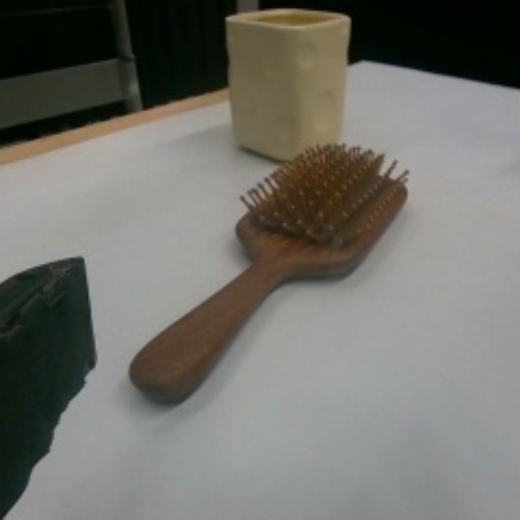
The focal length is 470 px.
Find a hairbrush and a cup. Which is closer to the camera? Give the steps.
Hairbrush: pixel (297, 248), depth ~ 26.5 cm
Cup: pixel (289, 79), depth ~ 35.9 cm
Depths: 26.5 < 35.9
Closer to the camera: hairbrush
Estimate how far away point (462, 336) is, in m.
0.233
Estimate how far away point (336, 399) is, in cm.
20.2
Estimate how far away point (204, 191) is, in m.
0.362
